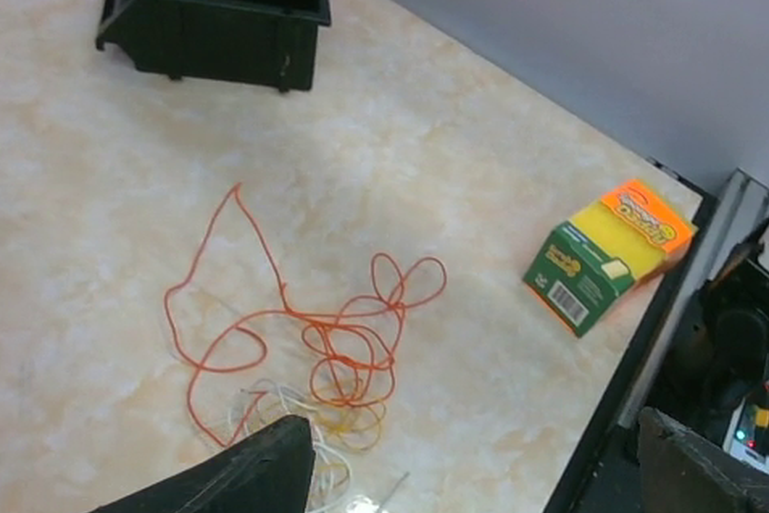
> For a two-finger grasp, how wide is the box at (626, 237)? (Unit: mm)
About 73 mm across.
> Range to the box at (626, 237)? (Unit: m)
Around 0.494 m.
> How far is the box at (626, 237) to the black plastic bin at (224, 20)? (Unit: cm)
It's about 36.2 cm.
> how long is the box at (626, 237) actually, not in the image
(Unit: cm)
It comes to about 13.2 cm.
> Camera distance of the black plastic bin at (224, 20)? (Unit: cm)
Estimated at 49.6 cm.
